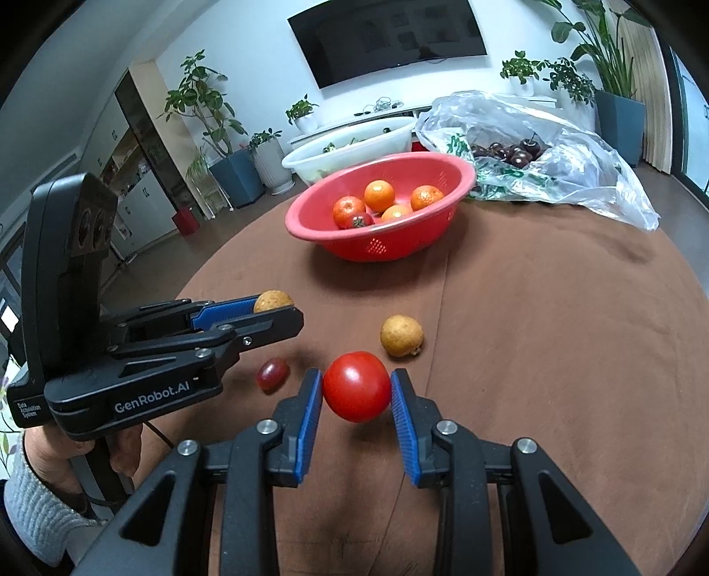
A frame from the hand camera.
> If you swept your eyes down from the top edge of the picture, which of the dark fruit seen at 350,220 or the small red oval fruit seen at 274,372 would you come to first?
the dark fruit
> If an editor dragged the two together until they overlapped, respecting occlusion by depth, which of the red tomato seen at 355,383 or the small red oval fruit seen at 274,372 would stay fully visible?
the red tomato
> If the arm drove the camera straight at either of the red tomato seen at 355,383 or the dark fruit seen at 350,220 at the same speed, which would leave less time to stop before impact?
the red tomato
